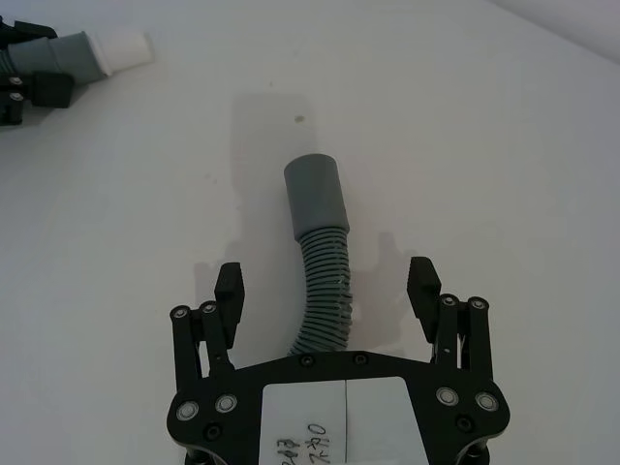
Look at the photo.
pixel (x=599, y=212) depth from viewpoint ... 19.6 centimetres.
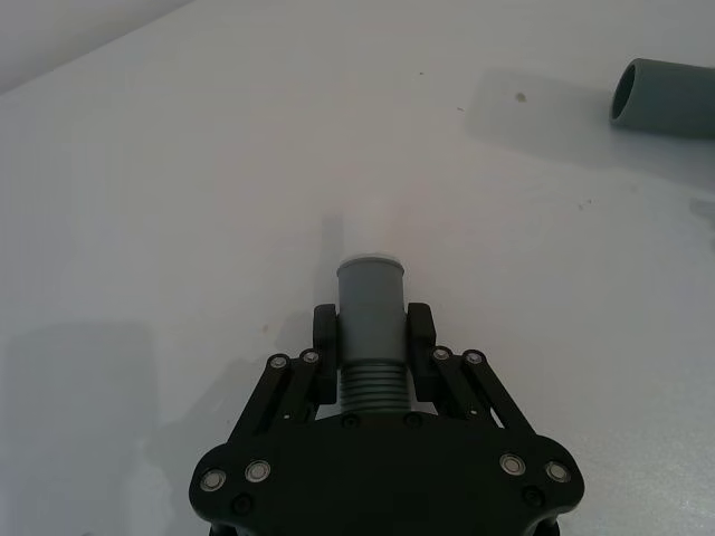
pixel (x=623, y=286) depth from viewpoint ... 14.9 centimetres.
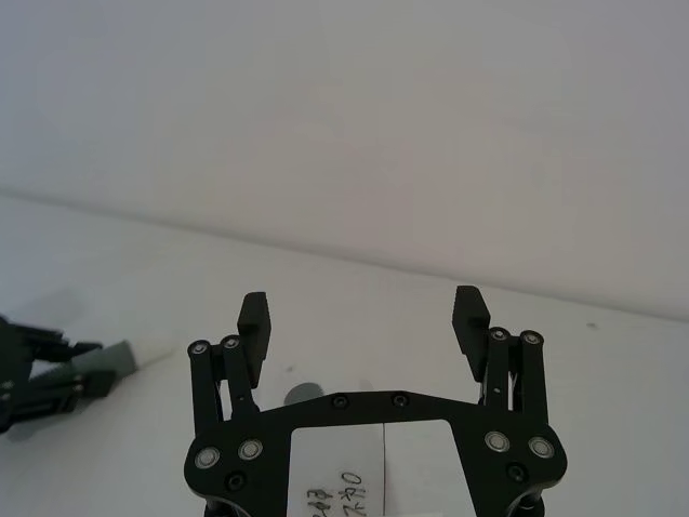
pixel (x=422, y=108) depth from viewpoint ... 35.2 centimetres.
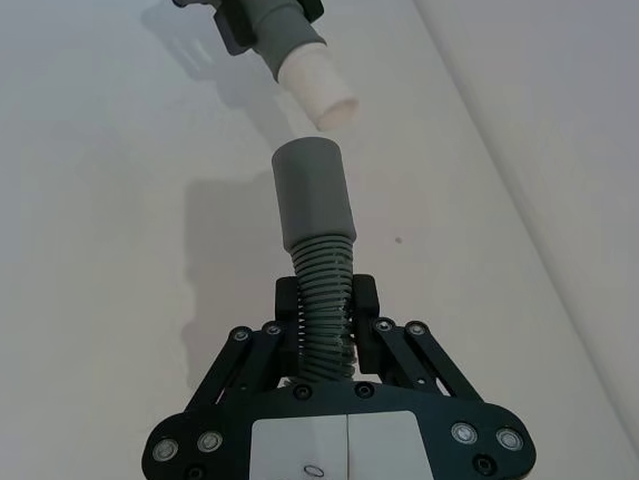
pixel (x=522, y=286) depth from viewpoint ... 39.1 centimetres.
